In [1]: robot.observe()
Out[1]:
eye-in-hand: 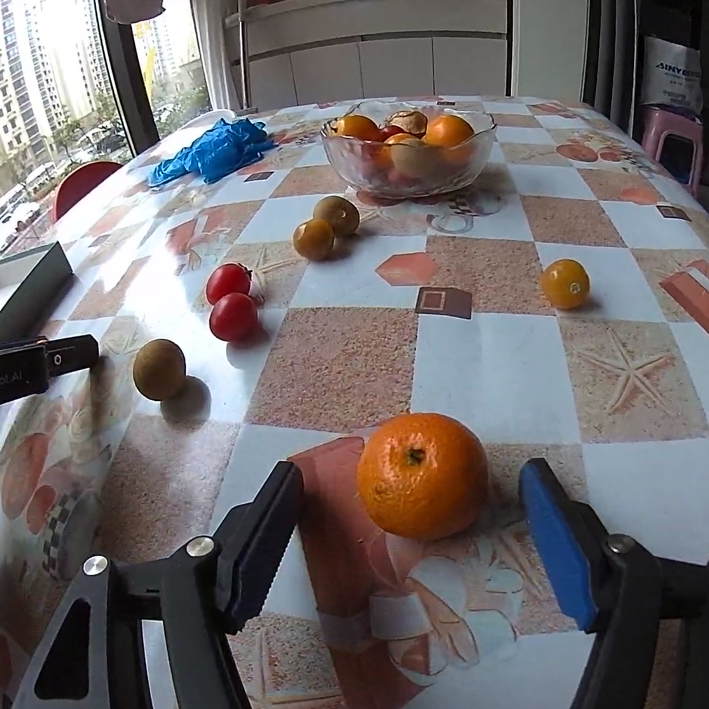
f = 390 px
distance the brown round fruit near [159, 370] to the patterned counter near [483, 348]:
13.6 centimetres
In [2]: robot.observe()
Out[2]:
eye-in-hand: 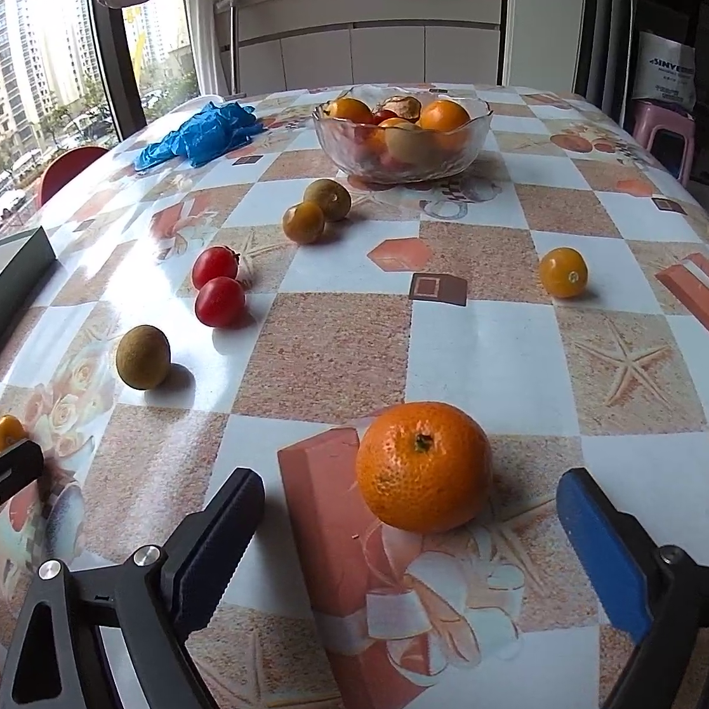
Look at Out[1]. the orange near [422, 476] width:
3.6 centimetres
